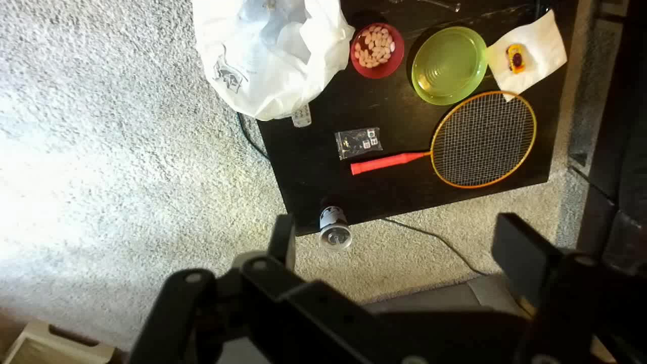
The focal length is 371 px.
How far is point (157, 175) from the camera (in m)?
1.42
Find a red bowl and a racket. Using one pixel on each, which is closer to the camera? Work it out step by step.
Red bowl: at (377, 50), depth ≈ 86.4 cm
Racket: at (482, 139), depth ≈ 102.8 cm
Compare the depths: 86.4 < 102.8
Closer to the camera: red bowl
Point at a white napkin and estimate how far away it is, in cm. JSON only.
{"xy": [545, 43], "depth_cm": 89.0}
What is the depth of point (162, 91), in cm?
124.6
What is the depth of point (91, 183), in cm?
139.4
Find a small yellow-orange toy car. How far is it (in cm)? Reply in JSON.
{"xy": [516, 58], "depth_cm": 90.5}
